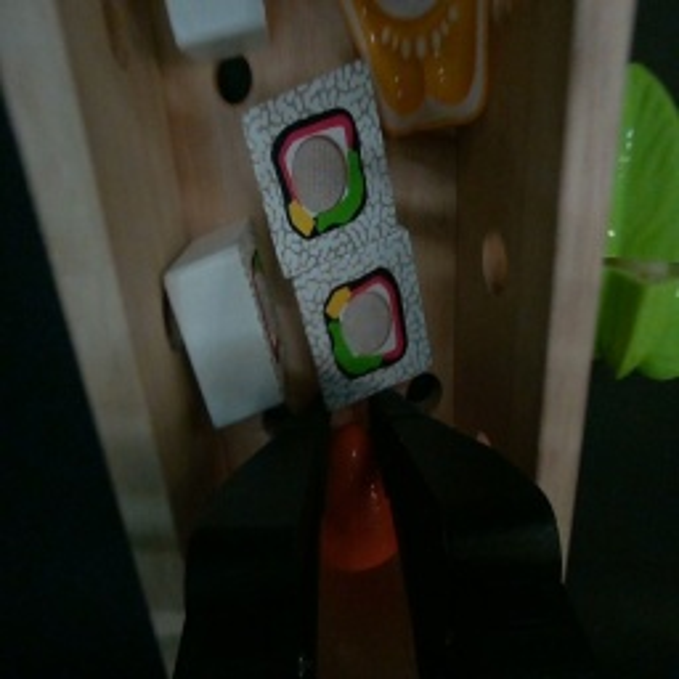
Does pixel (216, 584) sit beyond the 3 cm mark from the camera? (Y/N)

Y

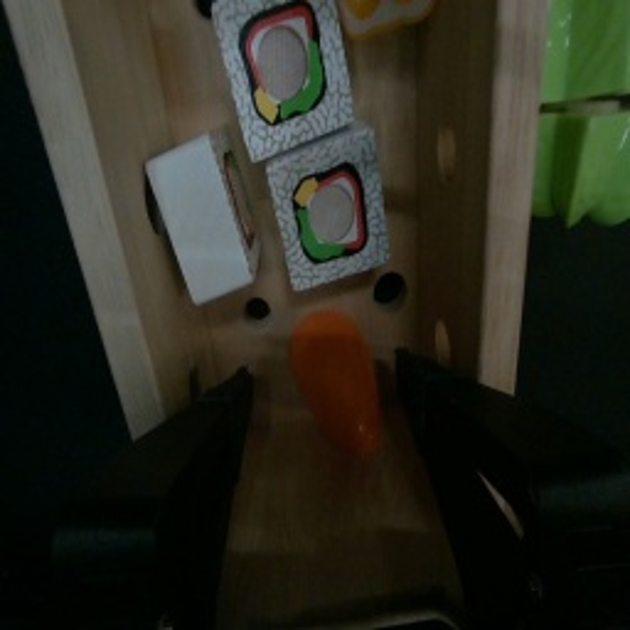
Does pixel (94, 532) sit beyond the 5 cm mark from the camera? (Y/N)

Y

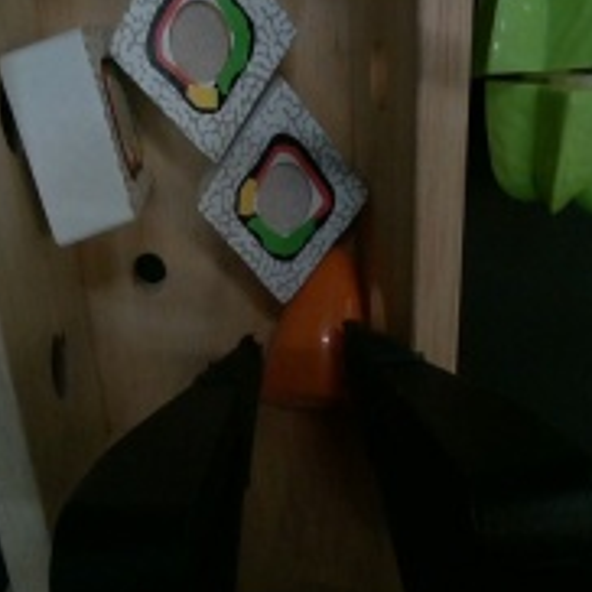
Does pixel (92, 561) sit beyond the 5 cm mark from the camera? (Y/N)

Y

